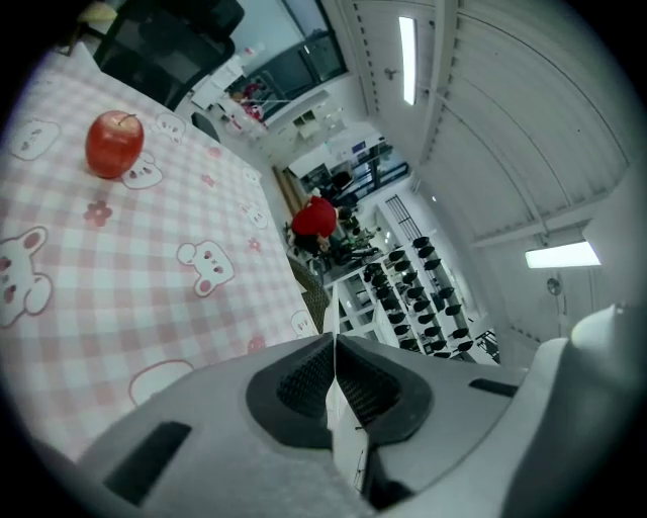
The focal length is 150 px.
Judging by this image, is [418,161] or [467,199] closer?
[467,199]

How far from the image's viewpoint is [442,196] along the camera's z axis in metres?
2.521

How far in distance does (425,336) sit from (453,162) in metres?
2.990

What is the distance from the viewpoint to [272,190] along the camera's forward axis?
255.1cm

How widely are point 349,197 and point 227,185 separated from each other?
507.8 cm

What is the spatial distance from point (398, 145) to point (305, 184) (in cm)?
262.1

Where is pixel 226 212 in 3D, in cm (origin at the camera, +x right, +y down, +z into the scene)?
(-20.5, -9.4, 26.8)

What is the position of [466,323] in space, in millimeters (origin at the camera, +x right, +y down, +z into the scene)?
(2156, 997, 1830)

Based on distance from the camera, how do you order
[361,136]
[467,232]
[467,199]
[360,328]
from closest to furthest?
[360,328]
[467,199]
[467,232]
[361,136]

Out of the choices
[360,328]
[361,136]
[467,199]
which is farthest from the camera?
[361,136]

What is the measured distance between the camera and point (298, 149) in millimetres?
2915

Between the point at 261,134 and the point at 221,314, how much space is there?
350.9 cm

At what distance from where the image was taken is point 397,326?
87.11 inches

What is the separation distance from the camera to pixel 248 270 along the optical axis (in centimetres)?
25.9

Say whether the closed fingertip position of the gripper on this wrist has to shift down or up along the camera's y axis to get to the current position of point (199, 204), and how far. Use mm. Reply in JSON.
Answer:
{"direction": "up", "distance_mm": 149}

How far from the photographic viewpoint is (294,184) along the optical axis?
333.5cm

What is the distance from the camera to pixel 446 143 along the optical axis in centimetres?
174.1

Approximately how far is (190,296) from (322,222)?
5.821ft

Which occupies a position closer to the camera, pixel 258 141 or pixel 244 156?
pixel 244 156

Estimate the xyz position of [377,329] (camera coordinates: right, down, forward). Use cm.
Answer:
(39.3, 56.5, 115.7)

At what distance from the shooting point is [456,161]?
1796mm

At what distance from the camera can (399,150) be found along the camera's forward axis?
2820 mm

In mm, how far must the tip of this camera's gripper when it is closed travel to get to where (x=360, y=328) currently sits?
1264

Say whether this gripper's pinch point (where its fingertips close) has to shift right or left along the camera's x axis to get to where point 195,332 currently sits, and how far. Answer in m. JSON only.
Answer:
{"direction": "left", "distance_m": 0.161}

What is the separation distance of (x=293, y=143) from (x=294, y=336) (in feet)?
11.902

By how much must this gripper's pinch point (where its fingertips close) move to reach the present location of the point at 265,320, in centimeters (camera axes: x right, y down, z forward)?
(-11.6, 4.9, 12.9)

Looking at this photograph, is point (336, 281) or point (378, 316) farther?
point (336, 281)
